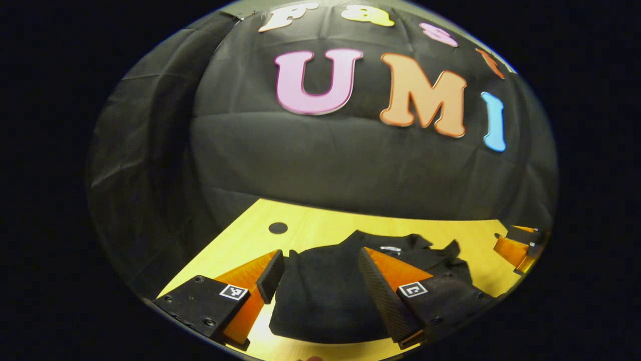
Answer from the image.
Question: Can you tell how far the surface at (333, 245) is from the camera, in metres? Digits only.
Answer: 0.325

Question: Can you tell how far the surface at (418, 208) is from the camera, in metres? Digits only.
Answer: 0.487

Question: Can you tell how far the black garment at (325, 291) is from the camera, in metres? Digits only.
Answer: 0.206

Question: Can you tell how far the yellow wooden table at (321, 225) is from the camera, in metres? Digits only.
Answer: 0.415

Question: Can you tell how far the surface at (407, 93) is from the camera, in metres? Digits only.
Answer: 0.346

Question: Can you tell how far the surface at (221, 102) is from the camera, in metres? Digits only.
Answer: 0.466

